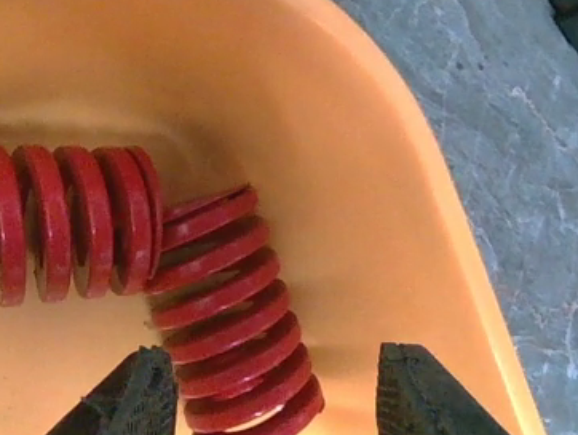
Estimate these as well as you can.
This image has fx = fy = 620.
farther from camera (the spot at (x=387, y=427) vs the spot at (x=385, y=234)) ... spot at (x=385, y=234)
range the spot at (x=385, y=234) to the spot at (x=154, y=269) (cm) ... 4.8
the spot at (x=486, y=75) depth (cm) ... 21.8
